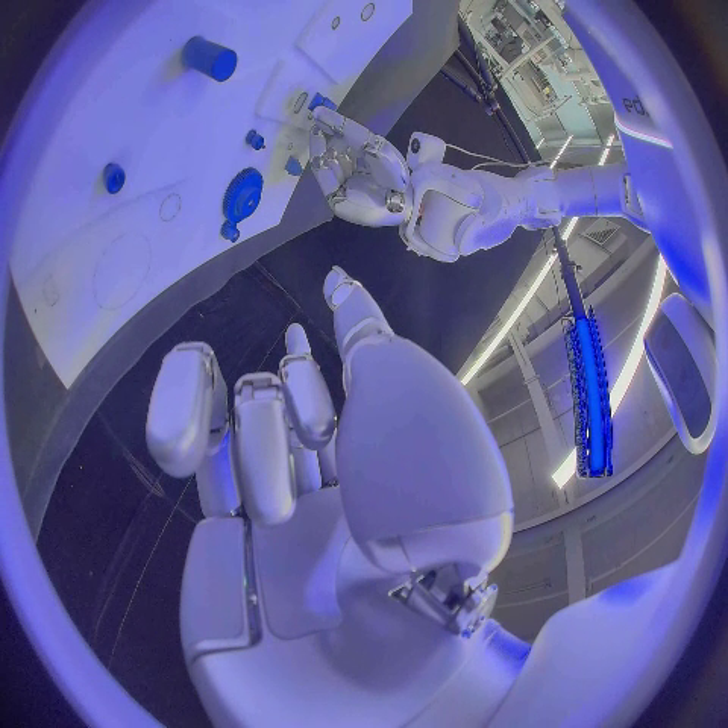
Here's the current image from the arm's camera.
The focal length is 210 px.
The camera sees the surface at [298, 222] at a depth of 18.4 inches.
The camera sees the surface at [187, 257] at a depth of 7.1 inches.
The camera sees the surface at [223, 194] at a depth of 6.9 inches.
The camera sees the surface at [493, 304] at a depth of 46.1 inches.
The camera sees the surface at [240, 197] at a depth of 7.4 inches.
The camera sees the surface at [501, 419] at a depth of 92.5 inches.
